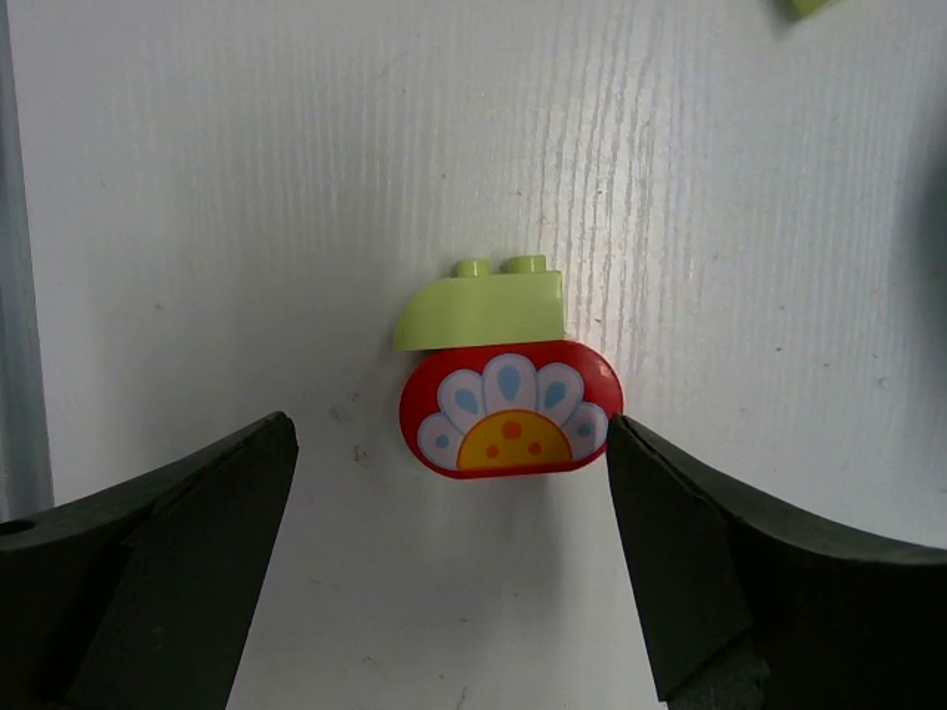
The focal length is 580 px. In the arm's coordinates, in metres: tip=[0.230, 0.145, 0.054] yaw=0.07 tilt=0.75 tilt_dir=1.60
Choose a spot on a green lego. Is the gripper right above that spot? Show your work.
Green lego: at (478, 306)
Spot straight below the gripper: (449, 417)
Offset right in the picture ~ 0.008 m
Offset up in the picture ~ 0.031 m
Picture right, in the arm's axes = (cos(yaw), sin(yaw)) = (cos(0.07), sin(0.07)) = (0.998, 0.070)
Picture up, in the arm's axes = (-sin(yaw), cos(yaw)) = (-0.070, 0.998)
Move = offset right * picture right + offset up * picture up = 0.008 * (0.998, 0.070) + 0.031 * (-0.070, 0.998) = (0.006, 0.031) m
Target = tip + move = (0.230, 0.145) + (0.006, 0.031) = (0.236, 0.176) m
Length of the move = sqrt(0.006**2 + 0.031**2) = 0.032 m
Lined up (within 0.02 m)? 0.032 >= 0.02, so no
